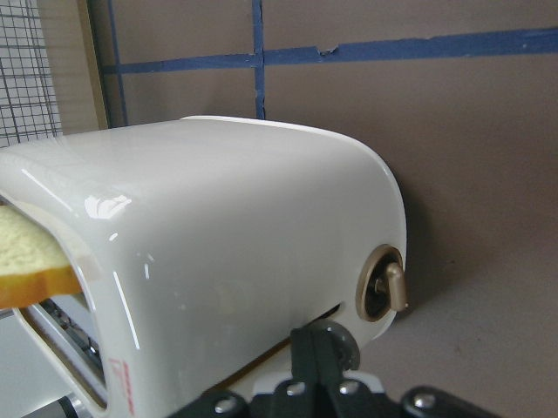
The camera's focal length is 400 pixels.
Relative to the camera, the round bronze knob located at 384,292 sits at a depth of 0.208 metres.
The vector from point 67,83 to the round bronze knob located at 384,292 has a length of 0.519 metres.
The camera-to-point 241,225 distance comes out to 0.156 metres.
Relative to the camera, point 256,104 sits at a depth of 0.299 metres.
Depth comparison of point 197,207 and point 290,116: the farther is point 290,116.
